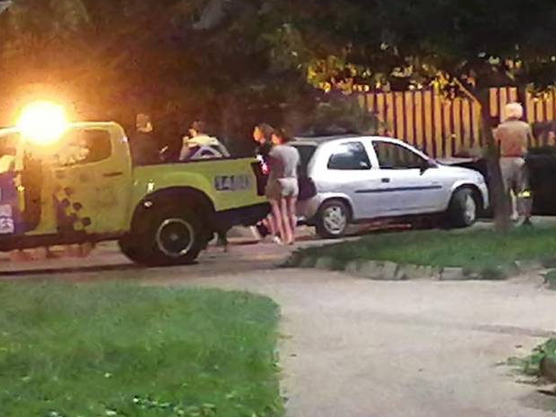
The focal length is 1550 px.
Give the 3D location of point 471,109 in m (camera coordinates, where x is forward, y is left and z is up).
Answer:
(37.04, -4.62, 2.37)

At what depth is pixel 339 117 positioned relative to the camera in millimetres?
35070

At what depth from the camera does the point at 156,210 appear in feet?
69.3

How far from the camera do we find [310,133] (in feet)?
106

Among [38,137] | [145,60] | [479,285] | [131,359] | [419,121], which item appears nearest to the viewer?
[131,359]

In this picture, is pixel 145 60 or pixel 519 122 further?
pixel 145 60

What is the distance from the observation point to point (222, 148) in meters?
25.9

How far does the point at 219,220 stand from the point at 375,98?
16813 millimetres

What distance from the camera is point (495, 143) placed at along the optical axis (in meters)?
21.5

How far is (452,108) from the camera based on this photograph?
121ft

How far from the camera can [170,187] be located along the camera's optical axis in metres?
21.0

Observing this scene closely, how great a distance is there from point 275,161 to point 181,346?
12.1m

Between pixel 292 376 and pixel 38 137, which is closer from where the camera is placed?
pixel 292 376

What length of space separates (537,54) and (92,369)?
1011 centimetres

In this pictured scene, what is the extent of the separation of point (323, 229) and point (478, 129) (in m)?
11.7

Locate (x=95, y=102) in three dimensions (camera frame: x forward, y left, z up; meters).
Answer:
(28.06, 3.31, 1.92)

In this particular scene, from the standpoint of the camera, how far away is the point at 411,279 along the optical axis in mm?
17121

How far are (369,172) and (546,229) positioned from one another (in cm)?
552

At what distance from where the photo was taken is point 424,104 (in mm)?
37382

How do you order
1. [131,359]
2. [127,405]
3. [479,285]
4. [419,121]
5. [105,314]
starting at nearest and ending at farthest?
1. [127,405]
2. [131,359]
3. [105,314]
4. [479,285]
5. [419,121]

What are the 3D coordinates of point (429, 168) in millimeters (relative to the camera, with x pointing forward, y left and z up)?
(26204, -2563, 678)

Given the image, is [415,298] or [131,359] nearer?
[131,359]

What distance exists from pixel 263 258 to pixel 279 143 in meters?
2.36
